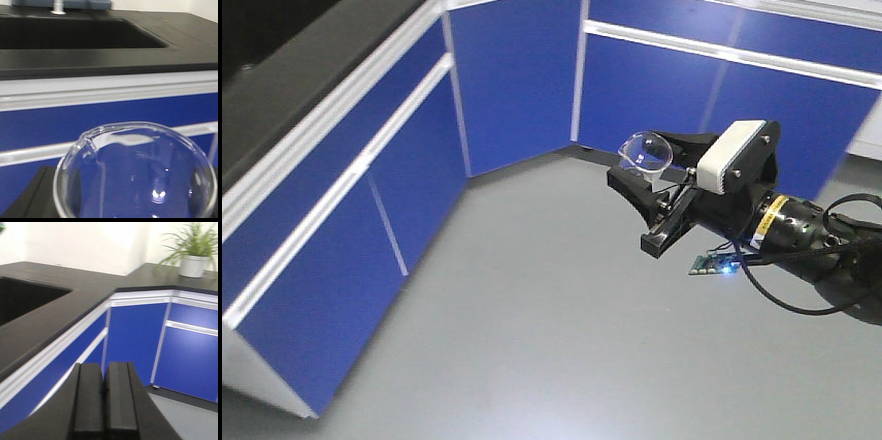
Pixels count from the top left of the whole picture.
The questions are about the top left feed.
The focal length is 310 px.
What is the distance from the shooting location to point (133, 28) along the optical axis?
3.854 ft

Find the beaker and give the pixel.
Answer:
(136,178)

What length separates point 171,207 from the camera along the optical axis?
0.137m

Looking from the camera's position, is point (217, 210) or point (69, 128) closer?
point (217, 210)

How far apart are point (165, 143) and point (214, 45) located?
37.25 inches

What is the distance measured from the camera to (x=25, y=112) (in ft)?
2.462

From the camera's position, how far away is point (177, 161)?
127 mm

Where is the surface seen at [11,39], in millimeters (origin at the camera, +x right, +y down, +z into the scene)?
(-348, -251, 1165)

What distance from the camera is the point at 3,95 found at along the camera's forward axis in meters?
0.712

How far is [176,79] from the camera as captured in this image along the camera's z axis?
0.847 metres

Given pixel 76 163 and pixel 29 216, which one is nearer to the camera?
pixel 29 216

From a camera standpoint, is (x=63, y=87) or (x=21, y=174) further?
(x=21, y=174)

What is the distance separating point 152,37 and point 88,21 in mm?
295

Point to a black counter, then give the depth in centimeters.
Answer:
[199, 34], 112.2 centimeters

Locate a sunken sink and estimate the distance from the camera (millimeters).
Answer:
[66,33], 1211 millimeters

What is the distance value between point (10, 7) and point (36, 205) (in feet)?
4.138

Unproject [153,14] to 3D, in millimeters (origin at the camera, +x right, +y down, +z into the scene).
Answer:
(202, -425, 1397)

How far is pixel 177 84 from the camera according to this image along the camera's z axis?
868mm

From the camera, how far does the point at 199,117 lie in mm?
957

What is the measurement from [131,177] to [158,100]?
0.746 metres
